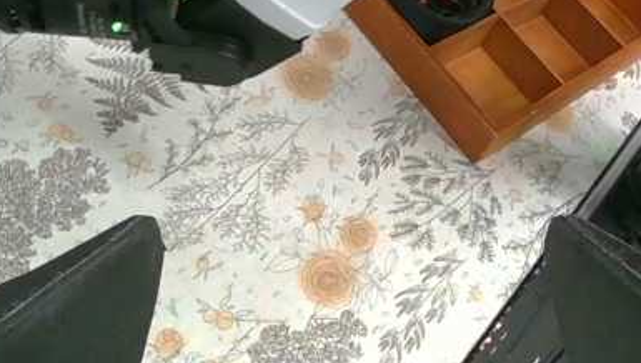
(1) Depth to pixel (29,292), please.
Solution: Roughly 10.2 centimetres
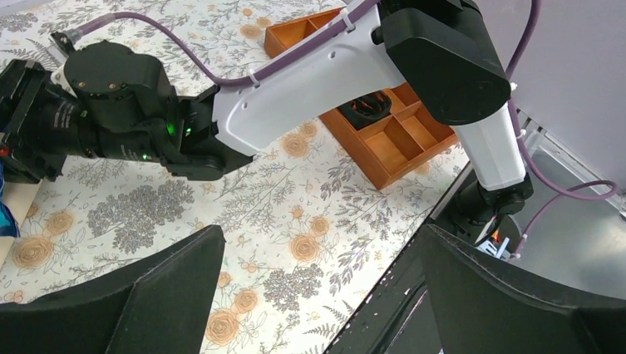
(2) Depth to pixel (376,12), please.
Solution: Roughly 25.5 centimetres
